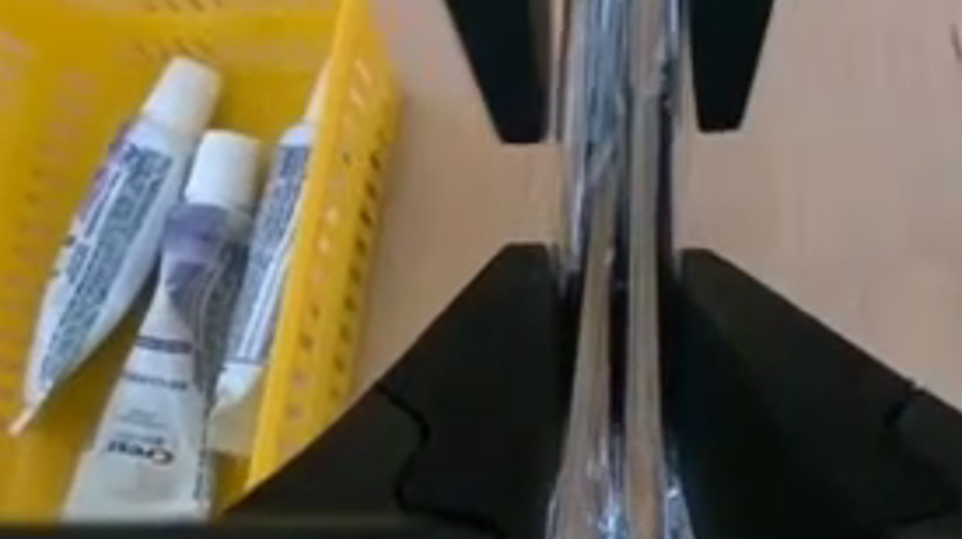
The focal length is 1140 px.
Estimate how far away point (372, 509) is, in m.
0.061
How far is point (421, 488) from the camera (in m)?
0.063
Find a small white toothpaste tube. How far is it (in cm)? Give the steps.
Position in the image: (106, 257)
Opposite edges: (51, 397), (187, 59)
Size in pixels = √((187 - 51)² + (397 - 59)²) = 364 px
Real size ≈ 8.9 cm
Distance = focal length · real size / size in pixels = 1140 · 8.9 / 364 = 27.9 cm
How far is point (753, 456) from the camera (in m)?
0.075
